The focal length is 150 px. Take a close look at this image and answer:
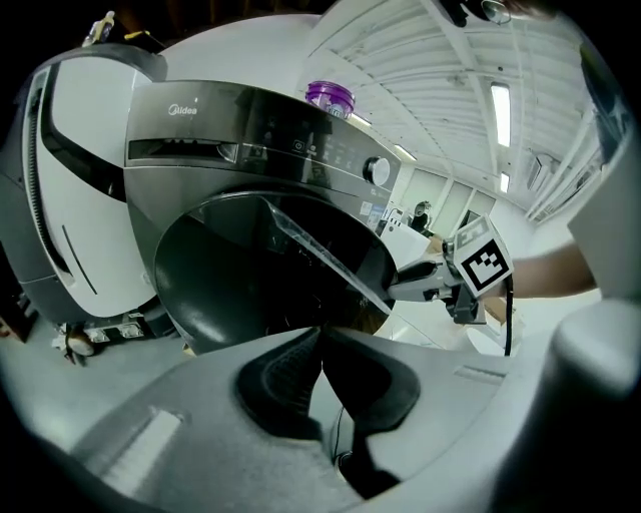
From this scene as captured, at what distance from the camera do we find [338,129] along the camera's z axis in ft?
0.742

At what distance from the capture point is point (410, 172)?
497.9cm

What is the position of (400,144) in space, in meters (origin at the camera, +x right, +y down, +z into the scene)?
(2.505, -3.478, 3.804)

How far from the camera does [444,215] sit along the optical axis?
4.385 m

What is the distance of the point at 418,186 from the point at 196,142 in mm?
6611

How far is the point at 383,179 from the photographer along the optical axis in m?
0.321

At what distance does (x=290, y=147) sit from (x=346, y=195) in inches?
5.95

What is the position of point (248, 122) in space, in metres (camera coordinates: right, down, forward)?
(-0.104, -0.194, 0.166)

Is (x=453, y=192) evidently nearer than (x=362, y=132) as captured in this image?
No

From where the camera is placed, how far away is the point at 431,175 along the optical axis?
4456 millimetres

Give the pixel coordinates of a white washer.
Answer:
(80,200)

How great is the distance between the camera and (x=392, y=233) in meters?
2.752

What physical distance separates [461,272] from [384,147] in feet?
1.007

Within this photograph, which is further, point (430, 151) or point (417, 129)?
point (430, 151)

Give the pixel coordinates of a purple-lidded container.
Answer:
(331, 95)

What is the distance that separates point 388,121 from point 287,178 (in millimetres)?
4419

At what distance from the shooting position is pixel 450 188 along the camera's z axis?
160.59 inches

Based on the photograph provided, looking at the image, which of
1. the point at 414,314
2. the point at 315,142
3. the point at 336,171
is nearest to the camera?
the point at 315,142

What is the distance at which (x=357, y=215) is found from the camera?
361mm
